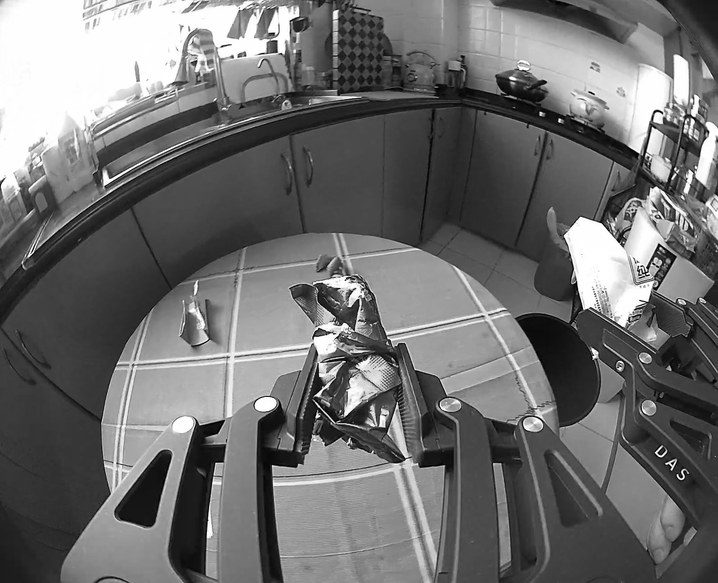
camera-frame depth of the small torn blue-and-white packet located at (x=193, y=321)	13 inches
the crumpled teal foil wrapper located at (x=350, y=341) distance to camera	4 inches
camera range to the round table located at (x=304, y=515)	7 inches
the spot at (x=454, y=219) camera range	62 inches
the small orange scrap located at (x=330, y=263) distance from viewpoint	15 inches
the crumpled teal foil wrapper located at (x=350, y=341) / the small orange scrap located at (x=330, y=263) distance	12 inches
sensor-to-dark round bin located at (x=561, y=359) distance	17 inches
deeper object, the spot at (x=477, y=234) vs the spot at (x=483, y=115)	the spot at (x=477, y=234)
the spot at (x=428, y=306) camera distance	14 inches
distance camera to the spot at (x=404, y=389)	3 inches
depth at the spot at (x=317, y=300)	5 inches
